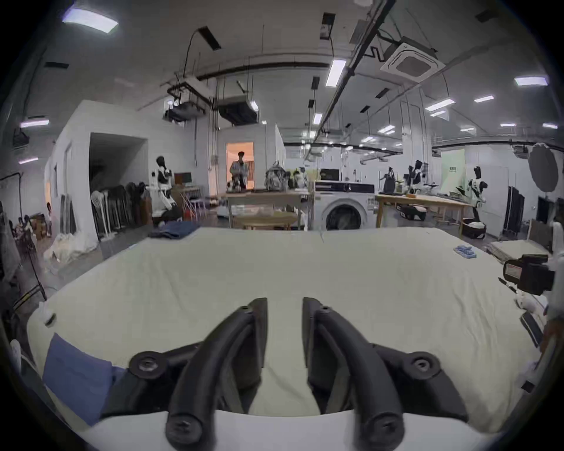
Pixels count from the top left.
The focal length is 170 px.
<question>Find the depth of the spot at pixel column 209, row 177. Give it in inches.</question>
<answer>218.3 in.</answer>
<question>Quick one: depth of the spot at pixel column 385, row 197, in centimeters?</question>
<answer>142.0 cm.</answer>
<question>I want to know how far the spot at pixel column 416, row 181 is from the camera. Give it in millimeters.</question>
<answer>3265 mm.</answer>
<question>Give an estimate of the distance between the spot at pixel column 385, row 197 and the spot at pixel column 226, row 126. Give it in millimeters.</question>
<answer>6647 mm.</answer>
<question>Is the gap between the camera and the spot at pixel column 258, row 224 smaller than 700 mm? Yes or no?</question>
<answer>No.</answer>
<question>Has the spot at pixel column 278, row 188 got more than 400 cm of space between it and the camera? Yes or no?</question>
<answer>No.</answer>
